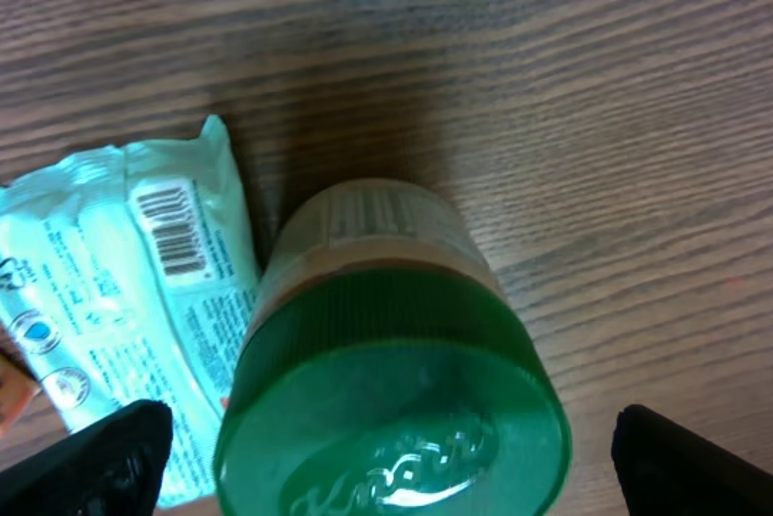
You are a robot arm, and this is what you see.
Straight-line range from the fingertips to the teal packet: 9.2 cm.
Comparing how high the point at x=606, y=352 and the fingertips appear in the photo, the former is higher.
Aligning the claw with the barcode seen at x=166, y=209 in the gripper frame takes 6.2 cm left and 3.0 cm up.
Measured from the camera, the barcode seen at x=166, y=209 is 12.5 cm away.
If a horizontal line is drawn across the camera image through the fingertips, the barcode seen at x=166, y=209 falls above it.
